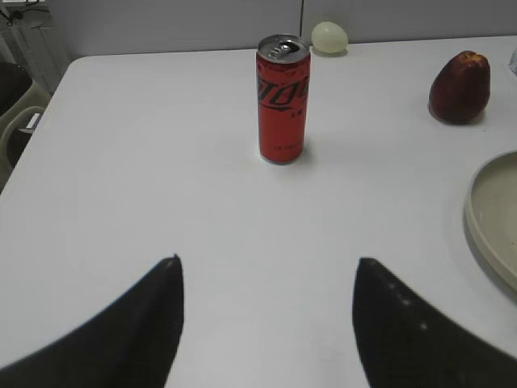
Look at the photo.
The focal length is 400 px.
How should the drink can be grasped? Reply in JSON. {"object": "drink can", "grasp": "around the sides, near the middle", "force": "gentle, to avoid denting", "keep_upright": true}
What is the real-world size of the cola near x=284, y=99 at its longest? 0.145 metres.
Of the two, the cola near x=284, y=99 and the dark red fruit near x=460, y=86, which one is farther back? The dark red fruit.
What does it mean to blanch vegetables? Boil briefly, then cool in ice water.
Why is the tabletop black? It isn't; it's white.
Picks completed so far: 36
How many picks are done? 36 picks.
Measure the width of the cola near x=284, y=99 from the image. 0.051 metres.
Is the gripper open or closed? Open.
